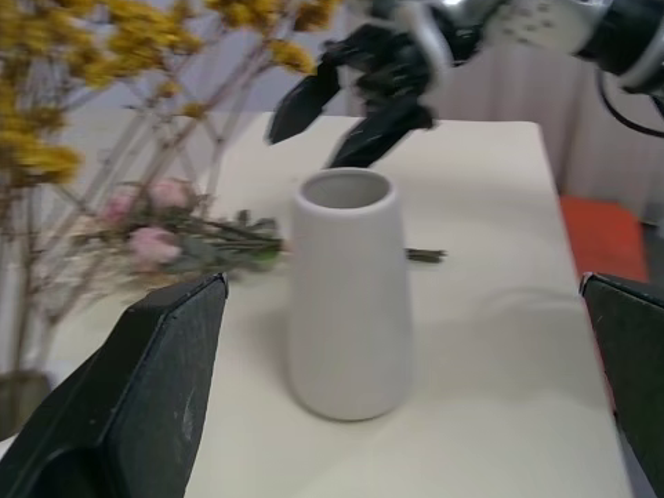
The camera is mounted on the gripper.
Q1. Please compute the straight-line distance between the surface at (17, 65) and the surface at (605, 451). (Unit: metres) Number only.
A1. 0.334

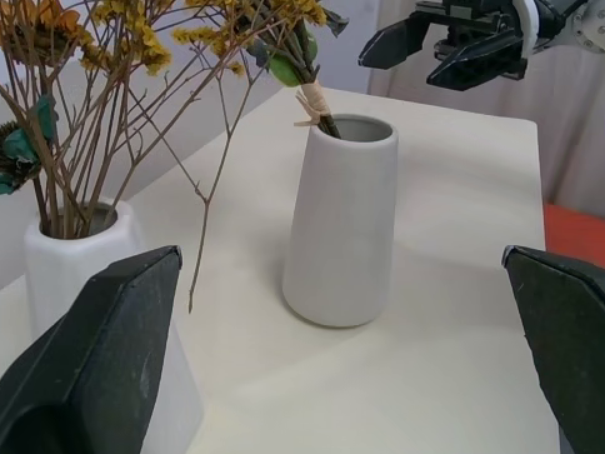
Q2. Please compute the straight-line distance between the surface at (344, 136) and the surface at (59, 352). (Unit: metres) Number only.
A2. 0.275

